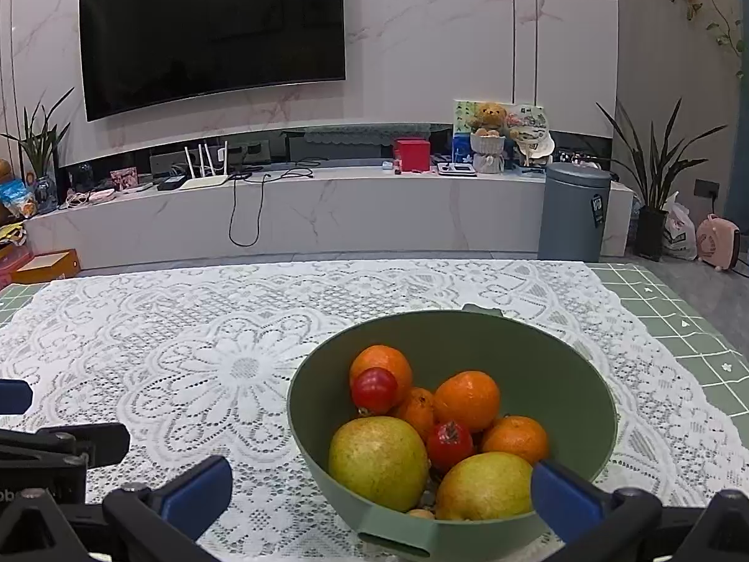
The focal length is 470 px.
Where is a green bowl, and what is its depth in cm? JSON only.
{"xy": [546, 382], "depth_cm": 32.2}
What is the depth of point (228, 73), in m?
1.61
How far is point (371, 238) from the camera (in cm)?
183.7
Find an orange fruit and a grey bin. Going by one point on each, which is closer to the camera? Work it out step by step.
Orange fruit: pixel (467, 398), depth ≈ 30.4 cm
Grey bin: pixel (574, 205), depth ≈ 151.1 cm
Depths: 30.4 < 151.1
Answer: orange fruit
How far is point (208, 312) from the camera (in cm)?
54.9
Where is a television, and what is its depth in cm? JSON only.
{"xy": [250, 12], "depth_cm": 146.3}
